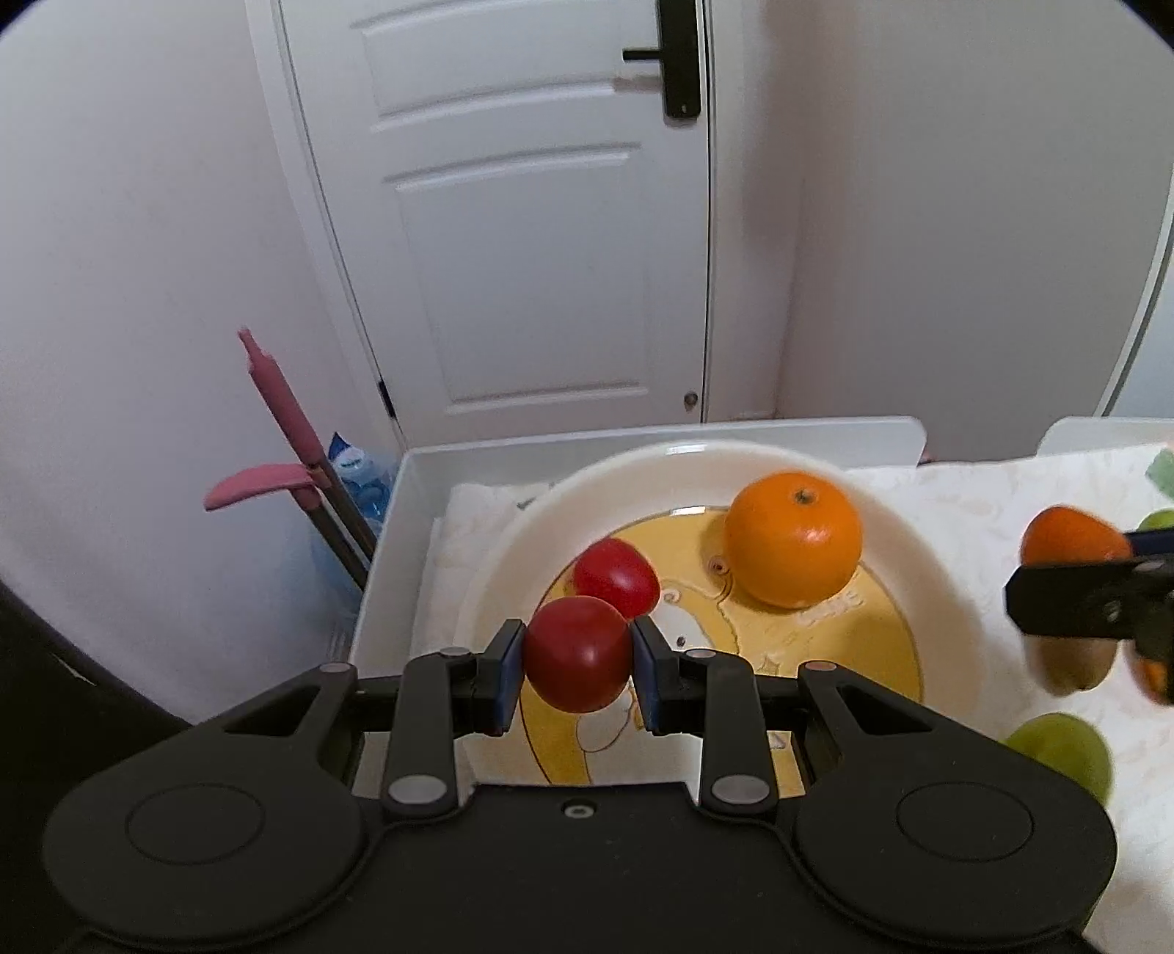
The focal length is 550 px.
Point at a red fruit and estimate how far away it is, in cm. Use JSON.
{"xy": [577, 650], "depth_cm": 13.2}
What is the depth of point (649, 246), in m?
1.00
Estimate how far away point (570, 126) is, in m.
0.81
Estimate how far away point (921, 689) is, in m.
0.18
